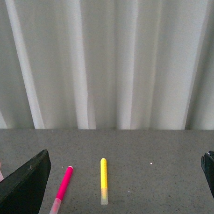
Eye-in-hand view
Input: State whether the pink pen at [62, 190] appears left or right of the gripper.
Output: left
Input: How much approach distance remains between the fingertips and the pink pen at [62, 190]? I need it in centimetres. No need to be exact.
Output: 20 cm
